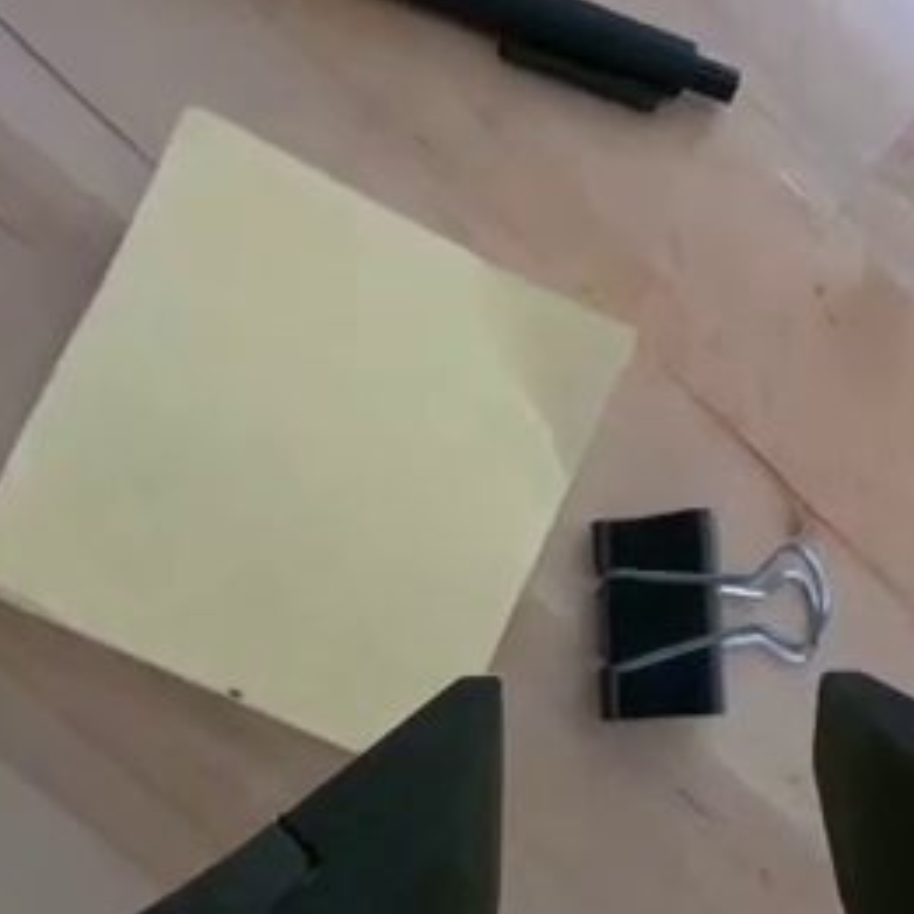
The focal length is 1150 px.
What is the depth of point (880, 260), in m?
0.212
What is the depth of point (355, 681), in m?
0.170
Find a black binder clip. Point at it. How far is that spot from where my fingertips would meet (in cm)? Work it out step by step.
Where the fingertips would meet: pixel (686, 738), depth ≈ 10.9 cm
Black binder clip: pixel (663, 583), depth ≈ 18.2 cm
Ahead = object depth - fingertip depth = 18.2 - 10.9 = 7.3 cm
Right of the fingertips ≈ 0.3 cm
Down from the fingertips ≈ -1.2 cm
Straight-line distance = sqrt(ahead^2 + right^2 + down^2) = sqrt(7.3^2 + 0.3^2 + (-1.2)^2) = 7.4 cm
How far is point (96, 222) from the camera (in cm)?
17.9
